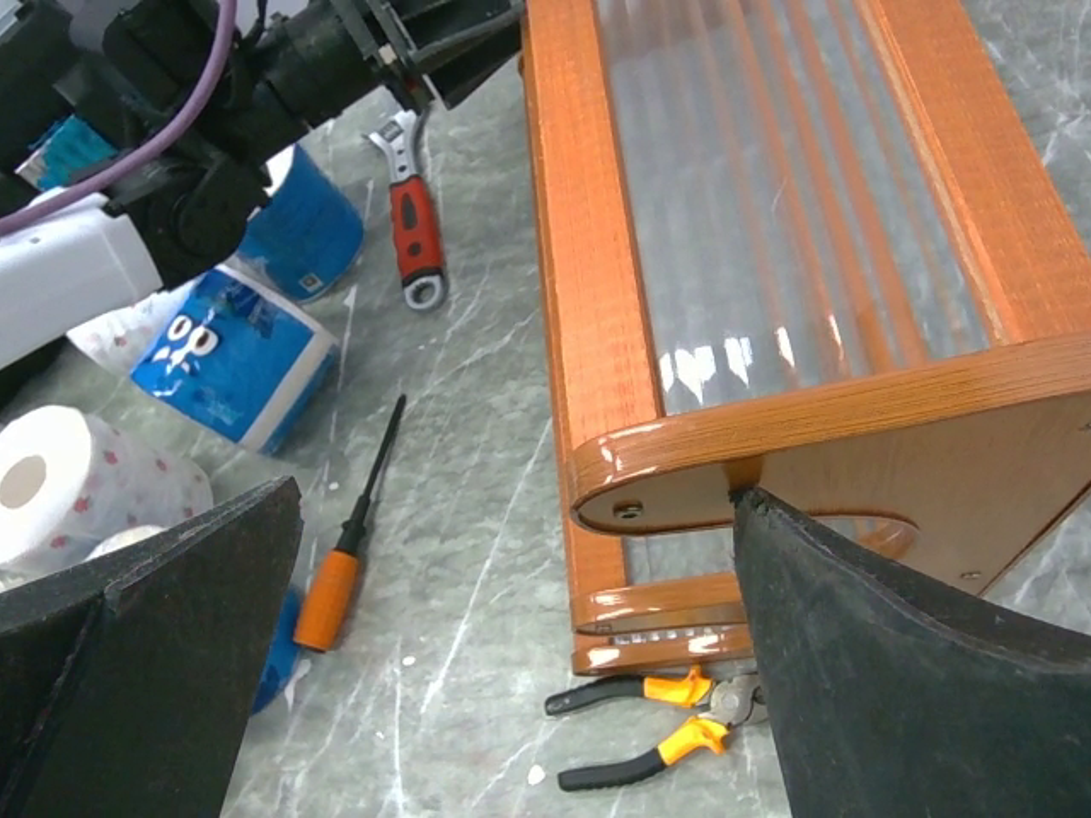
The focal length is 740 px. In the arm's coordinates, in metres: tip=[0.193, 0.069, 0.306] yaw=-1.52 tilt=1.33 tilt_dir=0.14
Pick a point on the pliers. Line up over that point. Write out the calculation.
Pliers: at (738, 697)
Going straight down, the gripper lands at: (666, 616)
Gap right in the picture: about 0.005 m
Gap up in the picture: about -0.019 m
Picture right, in the arm's axes = (cos(yaw), sin(yaw)) = (cos(-1.52), sin(-1.52)) = (0.051, -0.999)
Picture up, in the arm's axes = (-sin(yaw), cos(yaw)) = (0.999, 0.051)
Move = gap right * picture right + gap up * picture up = 0.005 * (0.051, -0.999) + (-0.019) * (0.999, 0.051) = (-0.019, -0.006) m
Target = tip + move = (0.193, 0.069) + (-0.019, -0.006) = (0.174, 0.063) m
Length of the move = sqrt((-0.019)^2 + (-0.006)^2) = 0.01992 m
Lined up before moving (within 0.02 m)? 0.01992 < 0.02, so yes
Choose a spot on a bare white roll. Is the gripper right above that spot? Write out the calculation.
Bare white roll: at (70, 481)
Going straight down, the gripper lands at: (666, 616)
Gap right in the picture: about -0.380 m
Gap up in the picture: about 0.108 m
Picture right, in the arm's axes = (cos(yaw), sin(yaw)) = (cos(-1.52), sin(-1.52)) = (0.051, -0.999)
Picture up, in the arm's axes = (-sin(yaw), cos(yaw)) = (0.999, 0.051)
Move = gap right * picture right + gap up * picture up = -0.380 * (0.051, -0.999) + 0.108 * (0.999, 0.051) = (0.089, 0.385) m
Target = tip + move = (0.193, 0.069) + (0.089, 0.385) = (0.282, 0.454) m
Length of the move = sqrt(0.089^2 + 0.385^2) = 0.395 m
Lined up (within 0.02 m)? 0.395 >= 0.02, so no
